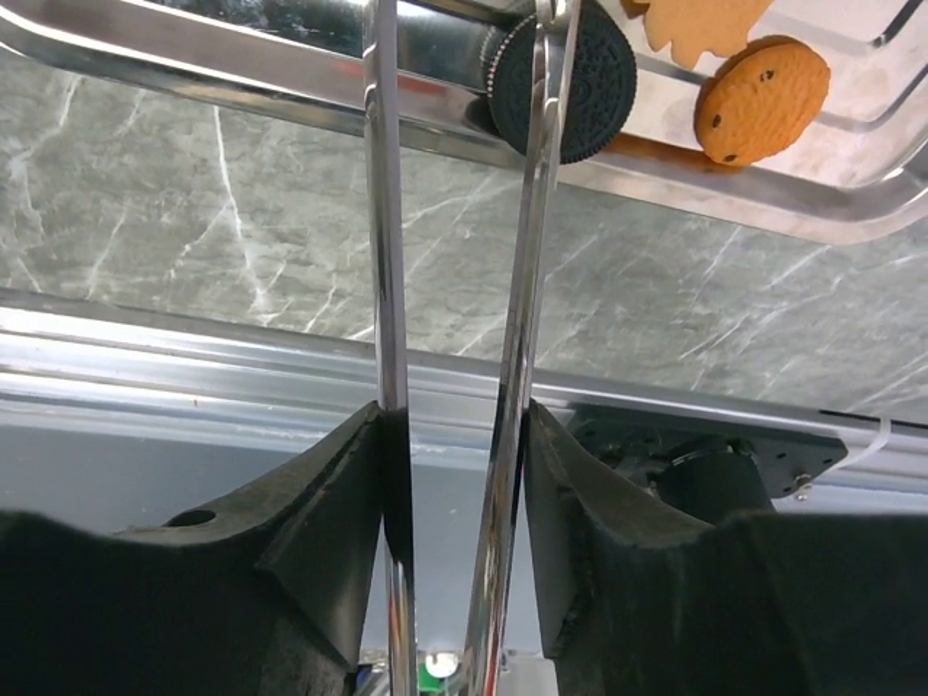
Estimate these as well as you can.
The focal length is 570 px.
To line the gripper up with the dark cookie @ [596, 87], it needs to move 42mm to the right.
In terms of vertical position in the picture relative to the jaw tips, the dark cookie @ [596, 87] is further up.
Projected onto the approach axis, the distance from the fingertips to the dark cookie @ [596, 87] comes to 90mm.
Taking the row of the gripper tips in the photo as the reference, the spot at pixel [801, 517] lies below it.
